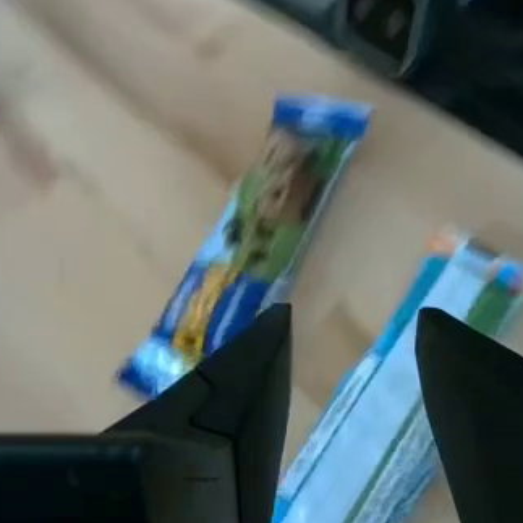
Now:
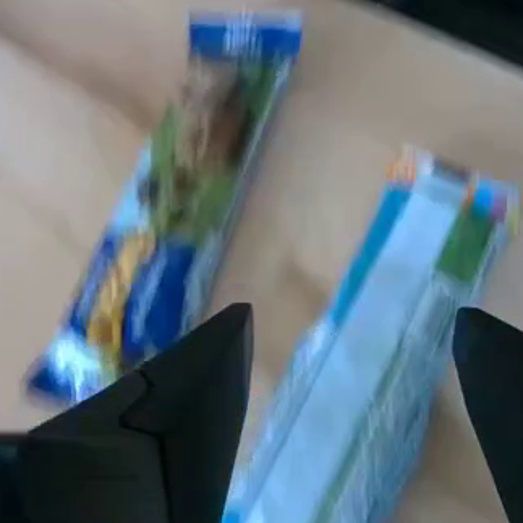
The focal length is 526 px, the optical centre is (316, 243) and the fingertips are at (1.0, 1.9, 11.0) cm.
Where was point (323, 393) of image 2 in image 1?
[364, 410]
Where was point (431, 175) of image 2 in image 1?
[464, 251]
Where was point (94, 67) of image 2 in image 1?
[189, 125]
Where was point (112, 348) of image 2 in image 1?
[193, 356]
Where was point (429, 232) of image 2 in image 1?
[460, 297]
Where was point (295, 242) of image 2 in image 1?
[347, 292]
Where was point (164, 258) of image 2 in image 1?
[242, 288]
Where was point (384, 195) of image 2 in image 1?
[425, 262]
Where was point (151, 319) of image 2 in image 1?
[228, 335]
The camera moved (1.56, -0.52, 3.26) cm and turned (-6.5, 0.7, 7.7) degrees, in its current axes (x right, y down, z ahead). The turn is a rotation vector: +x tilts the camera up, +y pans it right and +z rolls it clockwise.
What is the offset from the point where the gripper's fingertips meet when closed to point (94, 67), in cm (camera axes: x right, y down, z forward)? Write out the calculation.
Match in image 1: (189, 125)
Lens distortion: small
Corrected for the turn = (189, 125) rotated by (6.5, -0.7, -7.7) degrees = (159, 80)
Parallax in x = 159 - 94 = 65 px
Pixels from centre = 159 - 316 = -157 px
Depth = (focal length · move right - pixels from centre · move ahead) / parallax = (526 · 1.56 - (-157) · 3.26) / 65 = (820.56 - (-511.82)) / 65 = 1332.38 / 65 = 20.5 cm
Right of the camera = (x - centre x) · depth / focal length = (94 - 316) · 20.5 / 526 = -8.7 cm
Down from the camera = (y - centre y) · depth / focal length = (67 - 243) · 20.5 / 526 = -6.9 cm
From the fingertips = (right, down, depth) - fingertips = (-8.7, -6.9, 20.5) - (1.0, 1.9, 11.0) = (-9.7, -8.8, 9.5) cm
Would closing now pinch that exact spot? no
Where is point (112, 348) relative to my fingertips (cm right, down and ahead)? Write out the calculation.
Match in image 1: (193, 356)
Lens distortion: small
Corrected for the turn = (193, 356) rotated by (6.5, -0.7, -7.7) degrees = (201, 311)
Parallax in x = 201 - 112 = 89 px
Pixels from centre = 201 - 316 = -115 px
Depth = (focal length · move right - pixels from centre · move ahead) / parallax = (526 · 1.56 - (-115) · 3.26) / 89 = (820.56 - (-374.9)) / 89 = 1195.46 / 89 = 13.4 cm
Right of the camera = (x - centre x) · depth / focal length = (112 - 316) · 13.4 / 526 = -5.2 cm
Down from the camera = (y - centre y) · depth / focal length = (348 - 243) · 13.4 / 526 = 2.7 cm
From the fingertips = (right, down, depth) - fingertips = (-5.2, 2.7, 13.4) - (1.0, 1.9, 11.0) = (-6.2, 0.8, 2.4) cm
Would closing now pinch that exact spot? no
